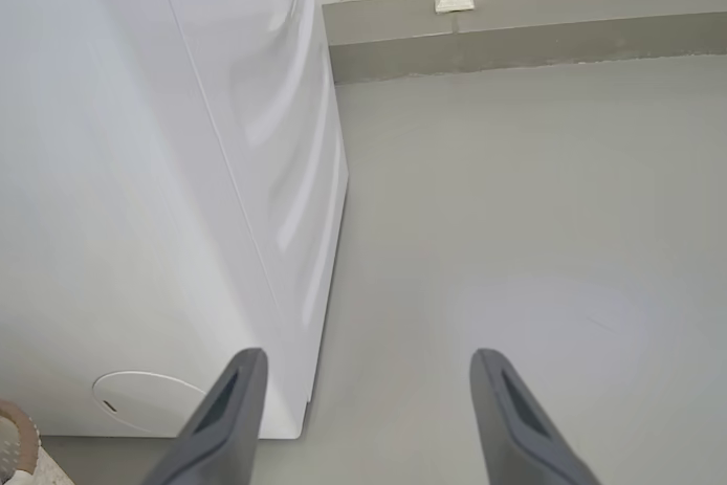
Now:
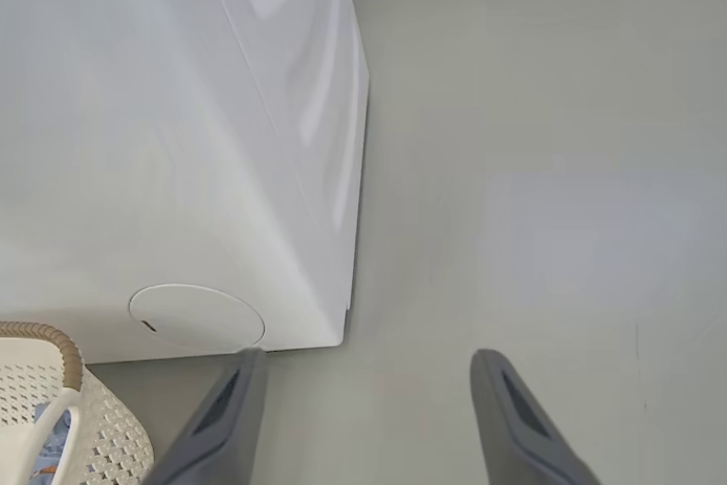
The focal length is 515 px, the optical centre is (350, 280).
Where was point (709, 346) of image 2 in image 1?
[644, 466]
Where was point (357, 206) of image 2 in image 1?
[327, 300]
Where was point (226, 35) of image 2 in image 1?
[221, 158]
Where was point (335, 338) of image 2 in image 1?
[294, 431]
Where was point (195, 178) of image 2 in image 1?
[177, 281]
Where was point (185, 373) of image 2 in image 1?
[140, 454]
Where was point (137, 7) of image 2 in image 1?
[146, 142]
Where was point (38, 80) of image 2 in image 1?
[44, 186]
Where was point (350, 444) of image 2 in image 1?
out of view
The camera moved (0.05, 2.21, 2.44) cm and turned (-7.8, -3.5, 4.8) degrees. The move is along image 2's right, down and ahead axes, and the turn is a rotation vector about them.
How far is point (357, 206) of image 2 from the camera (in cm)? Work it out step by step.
In image 1: (327, 300)
Lens distortion: small
Without the rotation = (327, 300) rotated by (7.8, 3.5, -4.8) degrees = (357, 230)
Shift in y = 230 − 206 = 24 px
Pixels from centre = 230 − 280 = -50 px
Depth = (focal length × move down − pixels from centre × move ahead) ÷ shift = (515 × 2.21 − (-50) × 2.44) ÷ 24 = (1138.15 − (-122)) ÷ 24 = 1260.15 ÷ 24 = 52.5 cm
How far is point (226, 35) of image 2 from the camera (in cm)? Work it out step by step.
In image 1: (221, 158)
Lens distortion: small
Without the rotation = (221, 158) rotated by (7.8, 3.5, -4.8) degrees = (236, 94)
Shift in y = 94 − 35 = 59 px
Pixels from centre = 94 − 280 = -186 px
Depth = (focal length × move down − pixels from centre × move ahead) ÷ shift = (515 × 2.21 − (-186) × 2.44) ÷ 59 = (1138.15 − (-453.84)) ÷ 59 = 1591.99 ÷ 59 = 27.0 cm
